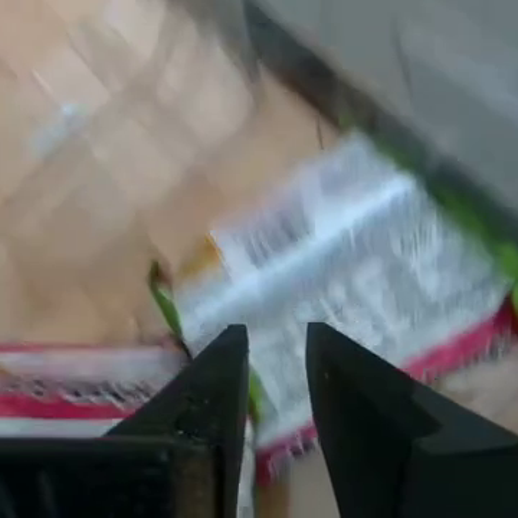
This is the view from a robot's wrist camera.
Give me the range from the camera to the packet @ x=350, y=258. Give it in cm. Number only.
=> 19.6
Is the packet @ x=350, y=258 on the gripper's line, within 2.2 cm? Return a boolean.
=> false
